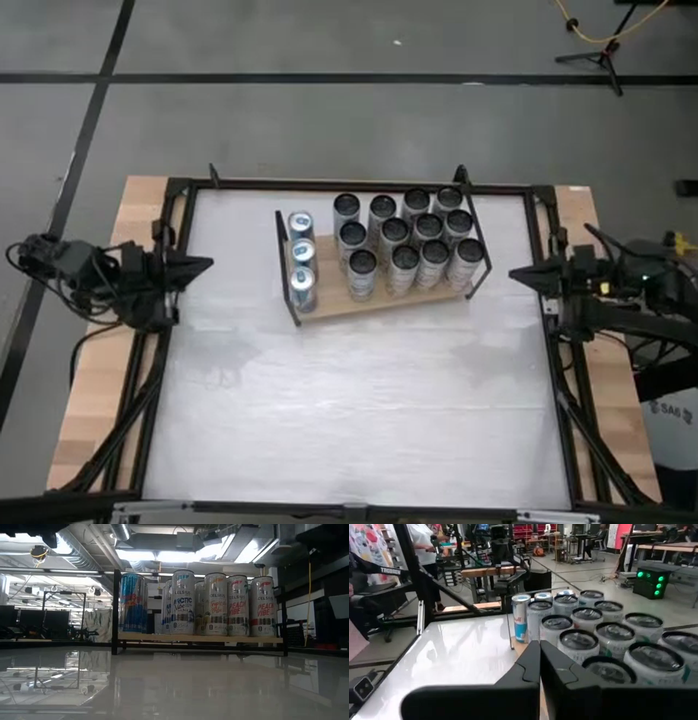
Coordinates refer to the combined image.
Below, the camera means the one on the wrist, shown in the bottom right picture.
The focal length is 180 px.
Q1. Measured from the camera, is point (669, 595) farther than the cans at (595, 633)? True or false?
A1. true

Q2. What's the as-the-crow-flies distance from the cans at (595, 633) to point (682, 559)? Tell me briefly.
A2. It comes to 4.28 meters.

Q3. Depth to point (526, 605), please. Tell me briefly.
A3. Around 0.47 meters.

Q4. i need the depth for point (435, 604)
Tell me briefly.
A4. 0.84 meters, roughly.

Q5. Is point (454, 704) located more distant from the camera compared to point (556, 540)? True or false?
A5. false

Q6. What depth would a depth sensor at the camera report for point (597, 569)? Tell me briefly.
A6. 4.68 meters or so.

